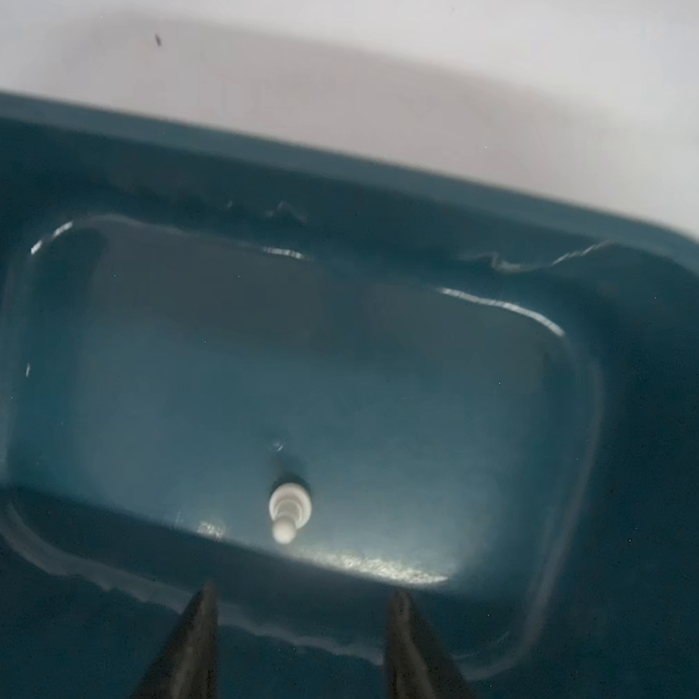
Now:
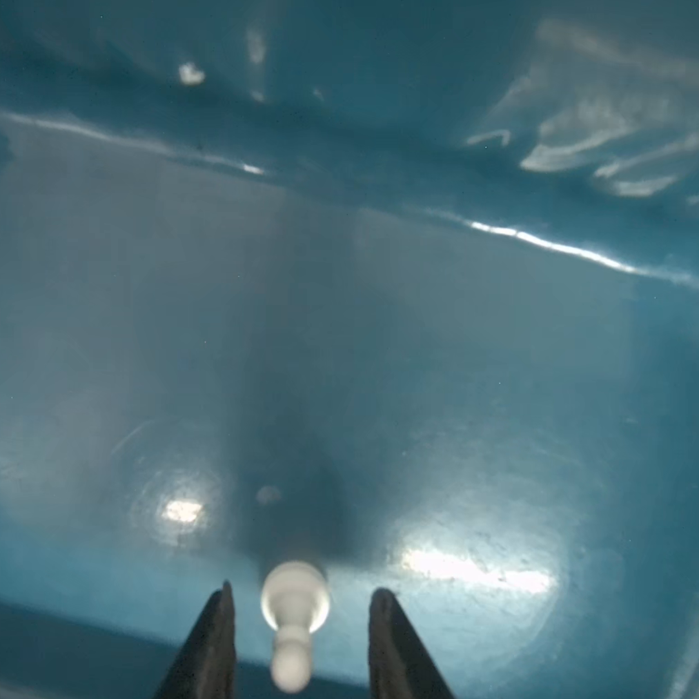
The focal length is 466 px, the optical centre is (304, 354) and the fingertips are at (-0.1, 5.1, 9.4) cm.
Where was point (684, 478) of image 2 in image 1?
[530, 430]
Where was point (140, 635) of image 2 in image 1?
[192, 532]
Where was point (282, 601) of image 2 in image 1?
[282, 501]
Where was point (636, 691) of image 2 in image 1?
[513, 578]
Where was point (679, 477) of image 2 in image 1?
[526, 429]
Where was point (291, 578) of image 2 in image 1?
[288, 490]
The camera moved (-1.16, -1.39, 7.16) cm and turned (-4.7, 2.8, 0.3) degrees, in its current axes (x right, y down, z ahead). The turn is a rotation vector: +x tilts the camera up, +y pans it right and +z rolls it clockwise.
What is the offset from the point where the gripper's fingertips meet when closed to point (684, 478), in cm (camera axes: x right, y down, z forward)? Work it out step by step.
Match in image 1: (530, 430)
Lens distortion: small
Corrected for the turn = (530, 430) rotated by (4.7, -2.8, -0.3) degrees = (501, 389)
Disparity in x = 501 - 684 = -183 px
Pixels from centre = 501 - 304 = 197 px
Depth = (focal length × move right - pixels from centre × move ahead) / disparity = (466 × (-1.16) - 197 × 7.16) / (-183) = (-540.56 - 1410.52) / (-183) = -1951.08 / (-183) = 10.7 cm
Right of the camera ≈ 8.8 cm
Down from the camera ≈ 2.7 cm
From the fingertips = (right, down, depth) - fingertips = (8.8, 2.7, 10.7) - (-0.1, 5.1, 9.4) = (8.9, -2.4, 1.3) cm
Would the fingertips close on that exact spot? no
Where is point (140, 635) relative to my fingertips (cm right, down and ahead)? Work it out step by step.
Match in image 1: (192, 532)
Lens distortion: small
Corrected for the turn = (192, 532) rotated by (4.7, -2.8, -0.3) degrees = (172, 492)
Disparity in y = 492 - 635 = -143 px
Pixels from centre = 492 - 354 = 138 px
Depth = (focal length × move down - pixels from centre × move ahead) / disparity = (466 × (-1.39) - 138 × 7.16) / (-143) = (-647.74 - 988.08) / (-143) = -1635.82 / (-143) = 11.4 cm
Right of the camera ≈ -4.0 cm
Down from the camera ≈ 6.4 cm
From the fingertips = (right, down, depth) - fingertips = (-4.0, 6.4, 11.4) - (-0.1, 5.1, 9.4) = (-3.9, 1.3, 2.0) cm
Would the fingertips close on that exact spot? no
